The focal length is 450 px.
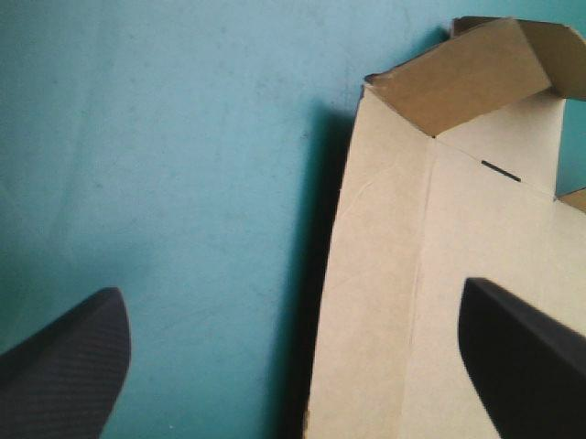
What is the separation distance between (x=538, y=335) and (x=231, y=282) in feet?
0.607

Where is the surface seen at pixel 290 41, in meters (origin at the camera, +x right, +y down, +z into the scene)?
(0.001, -0.096, 0.281)

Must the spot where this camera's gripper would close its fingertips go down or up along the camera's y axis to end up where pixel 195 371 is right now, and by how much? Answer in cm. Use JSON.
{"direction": "down", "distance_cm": 5.9}

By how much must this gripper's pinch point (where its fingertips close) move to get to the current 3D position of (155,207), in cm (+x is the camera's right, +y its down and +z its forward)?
(-7.0, -2.6, 11.1)

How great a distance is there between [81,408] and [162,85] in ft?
0.571

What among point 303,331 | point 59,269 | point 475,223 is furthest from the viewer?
point 475,223

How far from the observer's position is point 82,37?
8.51 inches

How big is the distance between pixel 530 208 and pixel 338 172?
0.230 metres

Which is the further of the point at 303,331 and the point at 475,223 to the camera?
the point at 475,223

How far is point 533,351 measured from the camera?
8.7 cm

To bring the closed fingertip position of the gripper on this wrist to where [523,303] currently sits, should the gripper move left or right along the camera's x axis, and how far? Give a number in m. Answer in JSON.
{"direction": "right", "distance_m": 0.049}

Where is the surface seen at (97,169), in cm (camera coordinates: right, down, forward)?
(-9.1, -1.3, 21.7)

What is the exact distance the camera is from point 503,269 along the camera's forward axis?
0.392 m

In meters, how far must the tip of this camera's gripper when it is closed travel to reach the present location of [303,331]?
0.163

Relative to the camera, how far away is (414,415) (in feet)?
1.042

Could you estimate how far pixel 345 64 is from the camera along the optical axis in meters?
0.306

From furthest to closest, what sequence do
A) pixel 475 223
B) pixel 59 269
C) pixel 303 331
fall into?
1. pixel 475 223
2. pixel 303 331
3. pixel 59 269

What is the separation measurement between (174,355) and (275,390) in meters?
0.067

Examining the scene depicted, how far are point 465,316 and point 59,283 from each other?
0.562 ft

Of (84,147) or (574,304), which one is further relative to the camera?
(574,304)

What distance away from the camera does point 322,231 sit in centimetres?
28.8

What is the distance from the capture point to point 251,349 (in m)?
0.256

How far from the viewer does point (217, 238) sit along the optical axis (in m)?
0.249

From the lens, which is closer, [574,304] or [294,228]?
[294,228]

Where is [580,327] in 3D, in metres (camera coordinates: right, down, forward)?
(0.295, 0.133, 0.465)

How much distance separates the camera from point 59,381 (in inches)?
3.46

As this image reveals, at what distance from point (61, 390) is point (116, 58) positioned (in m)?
0.178
